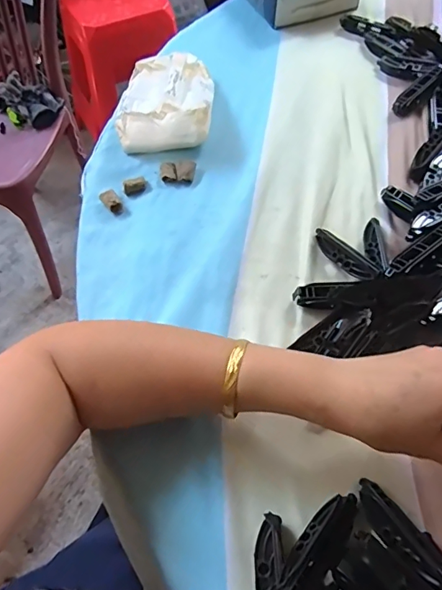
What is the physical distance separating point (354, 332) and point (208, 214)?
0.192 meters

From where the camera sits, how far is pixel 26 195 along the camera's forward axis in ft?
3.690

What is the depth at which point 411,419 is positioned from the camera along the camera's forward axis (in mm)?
271

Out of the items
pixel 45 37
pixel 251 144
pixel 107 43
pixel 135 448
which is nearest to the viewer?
pixel 135 448

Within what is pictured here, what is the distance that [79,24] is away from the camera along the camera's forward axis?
1.363m

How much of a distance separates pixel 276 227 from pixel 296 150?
11.0 centimetres

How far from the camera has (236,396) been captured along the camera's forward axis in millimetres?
302

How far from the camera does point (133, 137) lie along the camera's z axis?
1.655 feet

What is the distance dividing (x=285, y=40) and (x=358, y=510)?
23.45 inches

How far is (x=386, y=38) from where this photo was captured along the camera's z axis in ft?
2.017

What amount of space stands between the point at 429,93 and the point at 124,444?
51.4cm

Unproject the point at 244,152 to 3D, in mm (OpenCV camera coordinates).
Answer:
(27, -159, 513)

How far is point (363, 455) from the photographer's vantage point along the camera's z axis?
345 mm

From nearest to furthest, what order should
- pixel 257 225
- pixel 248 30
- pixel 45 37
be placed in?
pixel 257 225, pixel 248 30, pixel 45 37

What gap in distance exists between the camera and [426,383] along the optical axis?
0.887ft

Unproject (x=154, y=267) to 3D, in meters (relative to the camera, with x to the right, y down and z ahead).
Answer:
(-0.063, -0.026, 0.437)

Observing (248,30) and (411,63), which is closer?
(411,63)

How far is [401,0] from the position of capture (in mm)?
677

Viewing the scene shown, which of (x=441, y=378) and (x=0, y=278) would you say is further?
(x=0, y=278)

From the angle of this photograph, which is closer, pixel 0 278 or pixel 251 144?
pixel 251 144

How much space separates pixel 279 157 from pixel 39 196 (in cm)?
136.6

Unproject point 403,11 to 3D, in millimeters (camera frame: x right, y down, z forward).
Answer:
(266, -413, 662)

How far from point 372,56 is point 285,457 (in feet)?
1.764
